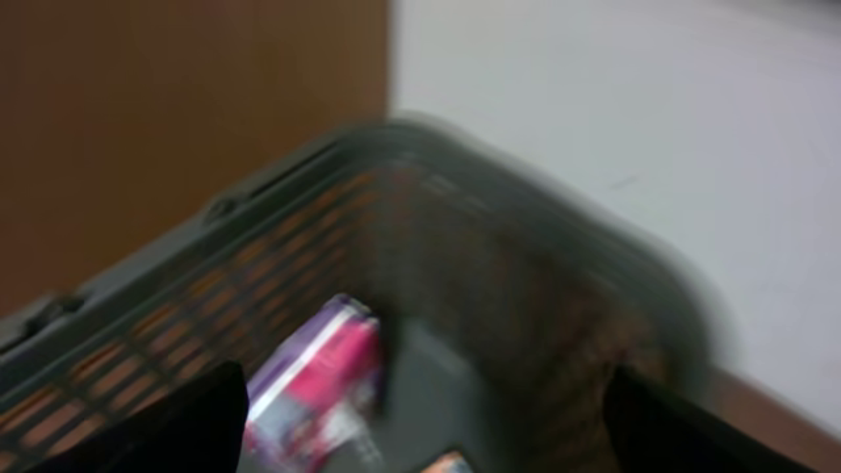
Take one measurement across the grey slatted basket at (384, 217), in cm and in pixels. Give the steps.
Physical size: about 36.2 cm
Edges: (87, 297), (691, 295)
Size in the image = sqrt((691 - 87)^2 + (297 - 295)^2) = 604 px
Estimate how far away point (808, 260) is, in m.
0.40
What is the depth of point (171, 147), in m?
0.41
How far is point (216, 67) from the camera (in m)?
0.41
